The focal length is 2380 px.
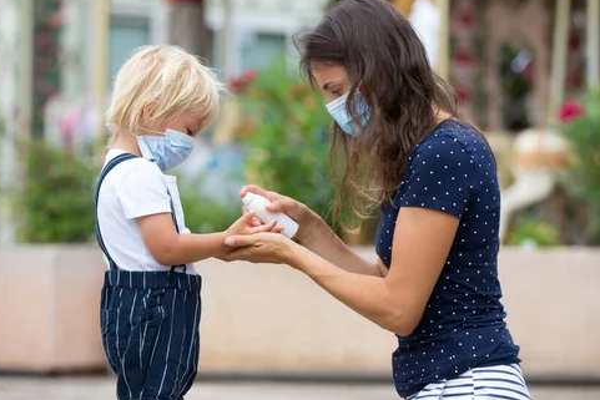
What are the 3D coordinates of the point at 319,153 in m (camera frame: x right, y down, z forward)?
(0.11, -0.26, 13.58)

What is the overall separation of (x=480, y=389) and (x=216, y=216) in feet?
29.0

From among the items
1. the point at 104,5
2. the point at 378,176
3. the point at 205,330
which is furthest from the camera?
the point at 104,5

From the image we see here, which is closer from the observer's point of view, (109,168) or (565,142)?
(109,168)

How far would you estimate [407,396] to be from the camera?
5.20 m

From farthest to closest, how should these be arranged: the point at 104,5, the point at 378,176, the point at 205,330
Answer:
the point at 104,5
the point at 205,330
the point at 378,176

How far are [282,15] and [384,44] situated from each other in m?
24.7

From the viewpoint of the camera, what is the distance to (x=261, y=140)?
45.4 feet

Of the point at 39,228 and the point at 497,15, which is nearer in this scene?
the point at 39,228

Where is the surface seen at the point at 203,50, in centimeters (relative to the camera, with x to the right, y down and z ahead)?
(-83, -130, 2071)

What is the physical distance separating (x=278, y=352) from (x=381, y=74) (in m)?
8.51

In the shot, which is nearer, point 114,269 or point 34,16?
point 114,269

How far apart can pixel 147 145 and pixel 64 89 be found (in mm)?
18383

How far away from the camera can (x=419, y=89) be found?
513 cm

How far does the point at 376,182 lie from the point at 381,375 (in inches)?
352

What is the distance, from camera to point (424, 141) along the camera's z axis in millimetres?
5062

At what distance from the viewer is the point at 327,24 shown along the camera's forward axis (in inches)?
204

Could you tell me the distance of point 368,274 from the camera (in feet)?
18.4

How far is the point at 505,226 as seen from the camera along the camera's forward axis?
16.2m

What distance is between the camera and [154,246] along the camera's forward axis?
5.76 meters

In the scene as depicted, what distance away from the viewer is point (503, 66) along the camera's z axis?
20834mm

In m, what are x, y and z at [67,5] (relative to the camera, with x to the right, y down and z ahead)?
(-2.69, -2.25, 27.61)

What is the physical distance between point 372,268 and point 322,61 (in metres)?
0.68
